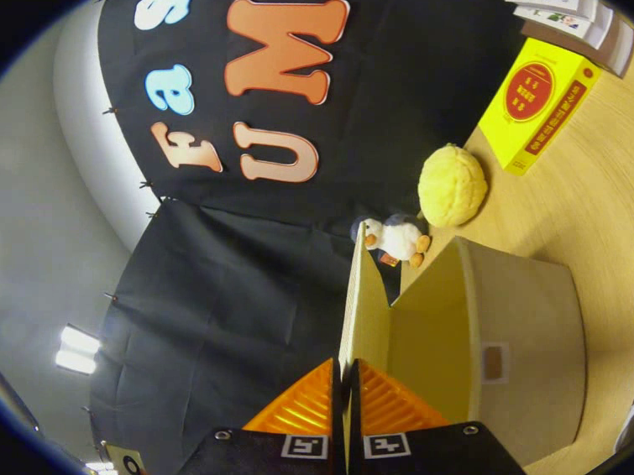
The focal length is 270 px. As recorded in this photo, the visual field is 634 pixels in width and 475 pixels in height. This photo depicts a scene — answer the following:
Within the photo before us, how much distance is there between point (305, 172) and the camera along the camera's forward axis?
0.982m

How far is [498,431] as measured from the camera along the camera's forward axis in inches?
4.19

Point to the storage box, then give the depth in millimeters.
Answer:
(519, 346), 152 millimeters

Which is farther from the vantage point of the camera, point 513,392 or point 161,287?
point 161,287

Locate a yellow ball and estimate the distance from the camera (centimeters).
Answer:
[452,185], 44.8 centimeters

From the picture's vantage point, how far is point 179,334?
101.2 cm

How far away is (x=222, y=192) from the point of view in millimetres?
1214

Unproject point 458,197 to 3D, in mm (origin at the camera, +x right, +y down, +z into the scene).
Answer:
(256, -86, 450)

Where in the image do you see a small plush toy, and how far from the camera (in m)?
(399, 239), 0.704 m

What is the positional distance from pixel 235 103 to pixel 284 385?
1.183m

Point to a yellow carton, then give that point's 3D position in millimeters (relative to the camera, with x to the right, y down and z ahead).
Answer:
[540, 107], at (314, -226, 254)

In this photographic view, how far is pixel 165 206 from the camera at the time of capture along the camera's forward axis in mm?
1346

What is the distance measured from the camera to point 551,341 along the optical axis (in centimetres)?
15.4

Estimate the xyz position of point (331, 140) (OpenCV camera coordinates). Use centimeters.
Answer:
(3.9, -35.0, 81.8)

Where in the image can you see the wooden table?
(624, 178)

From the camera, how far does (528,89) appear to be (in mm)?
278

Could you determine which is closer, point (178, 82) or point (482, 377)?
point (482, 377)

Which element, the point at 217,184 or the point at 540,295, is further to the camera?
the point at 217,184

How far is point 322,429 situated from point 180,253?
132.2cm

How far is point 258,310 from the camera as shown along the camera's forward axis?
112.4 cm

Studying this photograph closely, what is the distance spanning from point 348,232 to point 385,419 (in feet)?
3.944

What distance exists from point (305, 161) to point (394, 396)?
92.2 cm
